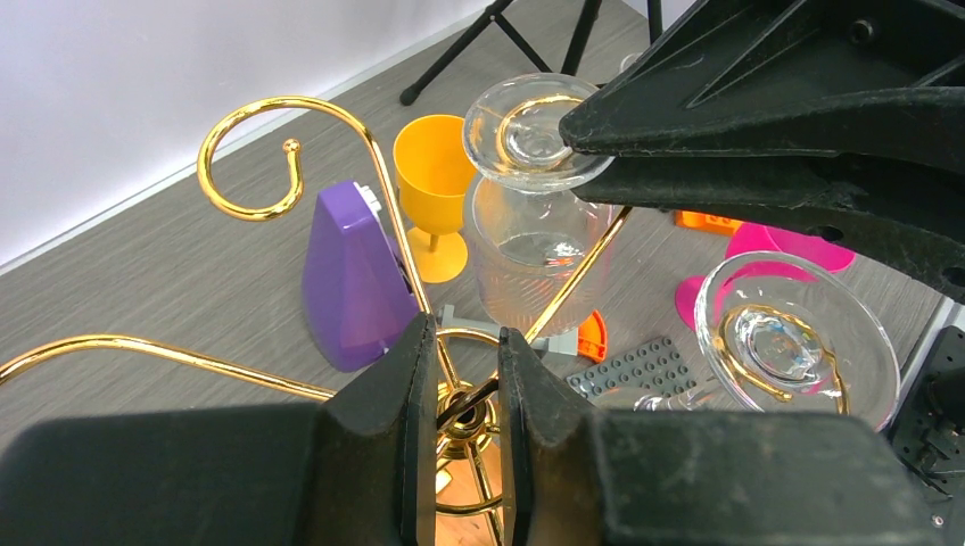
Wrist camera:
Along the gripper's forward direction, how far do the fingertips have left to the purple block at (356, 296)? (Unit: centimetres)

14.3

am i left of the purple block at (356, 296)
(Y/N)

N

